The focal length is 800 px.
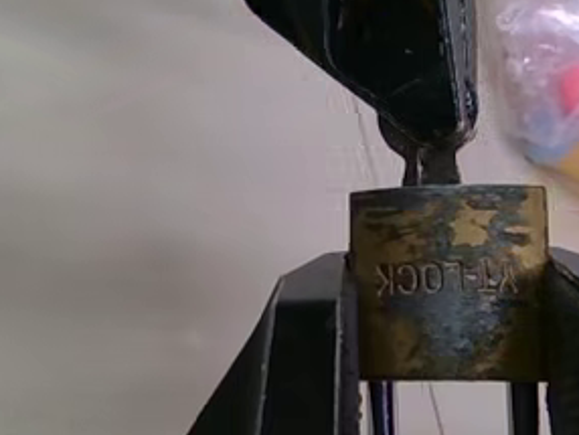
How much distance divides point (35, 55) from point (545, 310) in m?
0.22

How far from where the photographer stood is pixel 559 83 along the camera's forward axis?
0.44 meters

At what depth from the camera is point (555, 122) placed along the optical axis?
0.43 meters

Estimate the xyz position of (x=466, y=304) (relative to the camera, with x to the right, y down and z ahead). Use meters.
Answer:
(0.021, 0.010, 0.093)

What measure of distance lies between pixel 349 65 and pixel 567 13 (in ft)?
1.35

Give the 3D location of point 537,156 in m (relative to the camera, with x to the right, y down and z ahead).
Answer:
(0.127, -0.031, 0.406)

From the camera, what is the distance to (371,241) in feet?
0.32

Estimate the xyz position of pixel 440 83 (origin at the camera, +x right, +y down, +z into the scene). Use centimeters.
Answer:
(1.9, -1.7, 10.2)

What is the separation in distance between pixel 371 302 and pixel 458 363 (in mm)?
12

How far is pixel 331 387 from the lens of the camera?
6.8 centimetres

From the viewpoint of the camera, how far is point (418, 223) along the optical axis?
96mm

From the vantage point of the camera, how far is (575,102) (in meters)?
0.43

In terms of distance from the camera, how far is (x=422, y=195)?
97 mm

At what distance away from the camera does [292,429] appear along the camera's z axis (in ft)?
0.21

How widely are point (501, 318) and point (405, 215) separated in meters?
0.02

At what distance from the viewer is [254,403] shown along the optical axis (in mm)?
68
